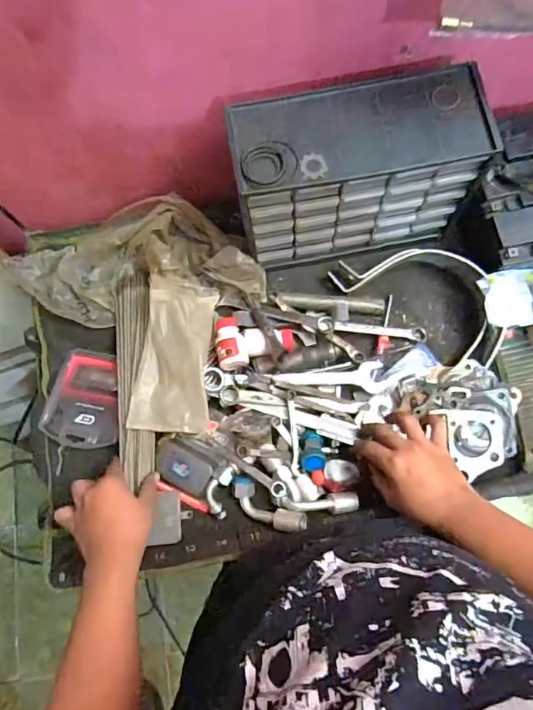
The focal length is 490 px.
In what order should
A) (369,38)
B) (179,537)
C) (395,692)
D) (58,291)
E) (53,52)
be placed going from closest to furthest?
(395,692) → (53,52) → (369,38) → (179,537) → (58,291)

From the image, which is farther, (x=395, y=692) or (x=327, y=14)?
(x=327, y=14)

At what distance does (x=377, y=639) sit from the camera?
28.4cm

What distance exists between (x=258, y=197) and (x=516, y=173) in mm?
343

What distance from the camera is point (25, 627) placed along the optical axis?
52.51 inches

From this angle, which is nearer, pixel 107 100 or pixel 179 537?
pixel 107 100

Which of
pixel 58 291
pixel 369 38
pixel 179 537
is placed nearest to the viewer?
pixel 369 38

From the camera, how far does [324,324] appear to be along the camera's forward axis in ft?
2.214

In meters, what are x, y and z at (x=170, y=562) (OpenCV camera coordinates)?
(-0.122, 0.263, 0.620)

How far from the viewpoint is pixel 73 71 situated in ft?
1.694

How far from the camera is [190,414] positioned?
63.8 centimetres

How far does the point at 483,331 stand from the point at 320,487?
12.11 inches

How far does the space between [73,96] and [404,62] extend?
0.389 metres

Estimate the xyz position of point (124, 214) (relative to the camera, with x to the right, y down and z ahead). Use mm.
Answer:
(-206, -205, 709)

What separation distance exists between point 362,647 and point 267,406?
0.390 metres

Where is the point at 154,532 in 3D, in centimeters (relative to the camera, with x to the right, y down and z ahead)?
(-14.5, 23.1, 63.4)

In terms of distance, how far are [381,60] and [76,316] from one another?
21.05 inches

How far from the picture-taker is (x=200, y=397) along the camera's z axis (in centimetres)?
63.6

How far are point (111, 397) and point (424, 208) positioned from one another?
0.503 metres

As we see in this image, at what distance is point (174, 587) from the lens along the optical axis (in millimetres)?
1319

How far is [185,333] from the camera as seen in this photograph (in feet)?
2.131

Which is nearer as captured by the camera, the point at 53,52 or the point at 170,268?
the point at 53,52

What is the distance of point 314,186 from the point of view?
560 mm
